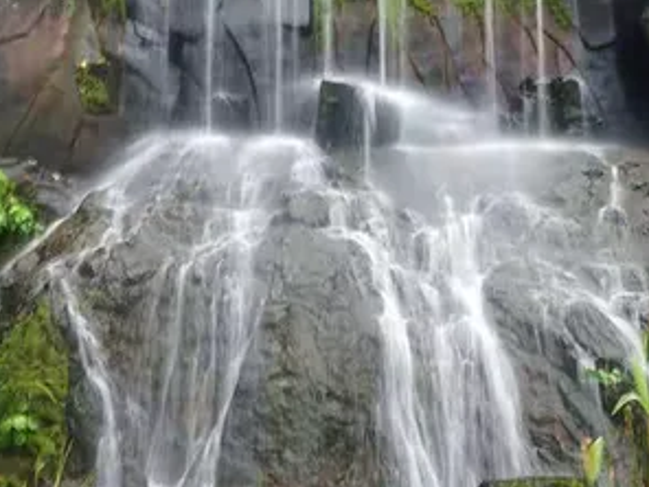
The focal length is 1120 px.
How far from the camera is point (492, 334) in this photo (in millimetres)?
7831

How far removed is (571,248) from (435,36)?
15.5ft

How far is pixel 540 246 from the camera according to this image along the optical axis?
29.0 feet

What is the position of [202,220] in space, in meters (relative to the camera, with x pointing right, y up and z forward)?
(-0.97, 0.19, 9.06)

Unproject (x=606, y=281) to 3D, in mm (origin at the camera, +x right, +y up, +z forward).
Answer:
(2122, -285, 8399)

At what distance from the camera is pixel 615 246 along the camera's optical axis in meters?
8.85

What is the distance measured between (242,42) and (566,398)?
648 cm

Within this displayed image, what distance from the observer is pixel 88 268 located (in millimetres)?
8433

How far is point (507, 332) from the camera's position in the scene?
309 inches

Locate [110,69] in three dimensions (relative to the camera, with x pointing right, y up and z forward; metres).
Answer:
(-2.23, 1.83, 11.73)

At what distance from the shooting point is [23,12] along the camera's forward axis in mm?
11309

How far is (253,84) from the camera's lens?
40.7 feet

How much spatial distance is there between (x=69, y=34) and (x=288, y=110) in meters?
2.50

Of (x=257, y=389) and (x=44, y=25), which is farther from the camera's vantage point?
(x=44, y=25)

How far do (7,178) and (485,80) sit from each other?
5555 mm

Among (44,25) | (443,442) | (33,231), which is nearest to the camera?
(443,442)

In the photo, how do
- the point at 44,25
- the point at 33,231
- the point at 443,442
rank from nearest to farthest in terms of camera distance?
the point at 443,442 → the point at 33,231 → the point at 44,25

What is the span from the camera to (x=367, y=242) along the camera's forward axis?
863 cm

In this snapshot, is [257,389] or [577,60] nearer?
[257,389]

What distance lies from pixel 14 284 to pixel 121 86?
12.3ft

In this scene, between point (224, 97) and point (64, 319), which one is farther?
point (224, 97)

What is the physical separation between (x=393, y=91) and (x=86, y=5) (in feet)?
11.4

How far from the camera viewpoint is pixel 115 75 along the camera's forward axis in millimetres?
11759
